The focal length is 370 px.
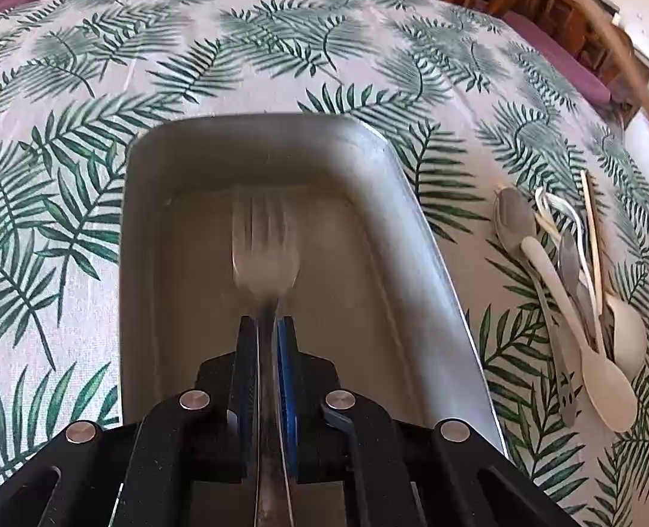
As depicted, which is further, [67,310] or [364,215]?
[364,215]

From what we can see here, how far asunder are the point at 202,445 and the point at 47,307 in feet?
0.440

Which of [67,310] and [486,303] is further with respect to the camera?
[486,303]

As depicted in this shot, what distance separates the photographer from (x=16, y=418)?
114mm

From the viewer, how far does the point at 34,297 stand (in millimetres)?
144

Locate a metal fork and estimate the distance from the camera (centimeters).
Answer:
(264, 248), 14.4 centimeters

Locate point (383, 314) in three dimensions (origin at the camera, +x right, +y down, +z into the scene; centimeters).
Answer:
(3.0, 2.5, 18.3)

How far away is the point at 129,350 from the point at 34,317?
84 mm

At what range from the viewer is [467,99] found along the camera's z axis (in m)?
0.325

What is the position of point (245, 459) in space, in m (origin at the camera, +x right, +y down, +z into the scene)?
(-0.015, 0.042, 0.069)

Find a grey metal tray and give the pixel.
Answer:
[412, 260]

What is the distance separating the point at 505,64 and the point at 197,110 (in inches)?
16.92

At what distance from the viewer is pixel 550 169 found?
0.303 metres

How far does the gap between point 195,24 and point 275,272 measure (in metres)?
0.315

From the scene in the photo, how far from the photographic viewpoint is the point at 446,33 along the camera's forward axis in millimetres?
421

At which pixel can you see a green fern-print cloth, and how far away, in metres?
[27,187], 0.171 metres

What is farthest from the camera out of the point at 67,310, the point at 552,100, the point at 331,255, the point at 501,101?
the point at 552,100

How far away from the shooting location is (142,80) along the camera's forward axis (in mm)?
241

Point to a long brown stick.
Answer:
[628,67]

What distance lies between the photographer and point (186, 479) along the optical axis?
60 millimetres

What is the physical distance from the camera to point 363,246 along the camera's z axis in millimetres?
201
